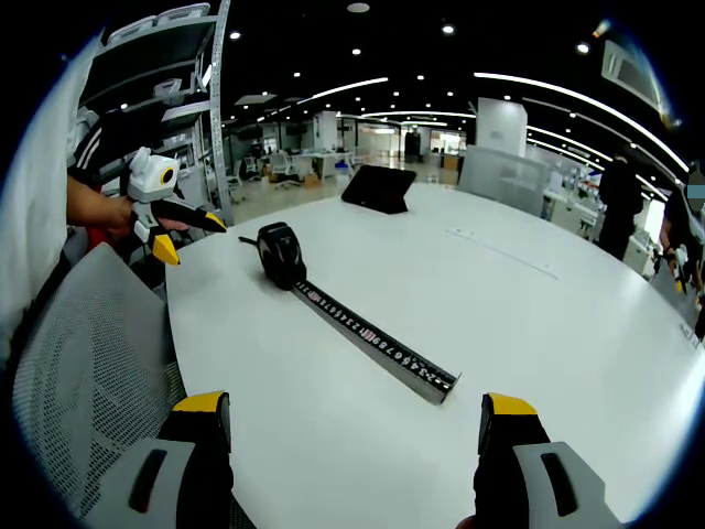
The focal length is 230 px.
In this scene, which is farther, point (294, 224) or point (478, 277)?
point (294, 224)

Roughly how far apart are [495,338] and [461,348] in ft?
0.169

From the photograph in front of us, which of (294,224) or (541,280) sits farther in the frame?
(294,224)

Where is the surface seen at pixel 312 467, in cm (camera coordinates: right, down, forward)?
(-3.2, 14.1, 13.2)

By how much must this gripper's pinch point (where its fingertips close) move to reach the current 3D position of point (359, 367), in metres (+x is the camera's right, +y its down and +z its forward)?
(0.000, 0.023, 0.089)

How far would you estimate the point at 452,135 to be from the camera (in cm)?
457.6

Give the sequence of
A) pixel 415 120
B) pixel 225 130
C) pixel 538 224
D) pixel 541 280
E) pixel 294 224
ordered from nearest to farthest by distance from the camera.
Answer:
pixel 541 280 → pixel 294 224 → pixel 538 224 → pixel 225 130 → pixel 415 120

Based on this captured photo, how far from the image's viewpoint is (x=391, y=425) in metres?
0.164

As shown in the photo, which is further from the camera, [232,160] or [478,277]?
[232,160]

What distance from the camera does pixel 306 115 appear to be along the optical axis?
15.585 ft

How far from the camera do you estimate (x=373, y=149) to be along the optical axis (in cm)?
503.6

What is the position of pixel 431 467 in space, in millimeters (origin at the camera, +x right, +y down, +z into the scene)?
(58, 144, 129)

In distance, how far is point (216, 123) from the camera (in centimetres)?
68.1

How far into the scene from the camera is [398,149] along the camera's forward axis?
500.3 centimetres

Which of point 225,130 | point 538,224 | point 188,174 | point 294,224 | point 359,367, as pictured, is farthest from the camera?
point 225,130

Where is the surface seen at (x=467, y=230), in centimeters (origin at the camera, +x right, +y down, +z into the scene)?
(27.2, -11.9, 51.1)

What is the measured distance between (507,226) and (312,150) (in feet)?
17.600

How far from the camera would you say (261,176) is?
468.5cm

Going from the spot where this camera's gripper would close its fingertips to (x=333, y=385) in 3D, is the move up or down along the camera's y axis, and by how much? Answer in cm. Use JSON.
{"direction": "down", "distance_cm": 3.4}

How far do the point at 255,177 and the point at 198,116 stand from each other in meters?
4.503

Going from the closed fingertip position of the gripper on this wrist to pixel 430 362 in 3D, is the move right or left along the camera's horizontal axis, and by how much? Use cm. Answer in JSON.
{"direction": "right", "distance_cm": 6.6}

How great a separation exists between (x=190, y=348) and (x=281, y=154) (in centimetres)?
518.4

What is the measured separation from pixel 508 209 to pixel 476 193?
1.120ft

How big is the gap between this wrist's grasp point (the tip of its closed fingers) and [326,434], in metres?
0.075

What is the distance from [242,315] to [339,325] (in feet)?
0.422

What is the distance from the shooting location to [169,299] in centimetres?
30.4

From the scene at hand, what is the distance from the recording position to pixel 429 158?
492.9 cm
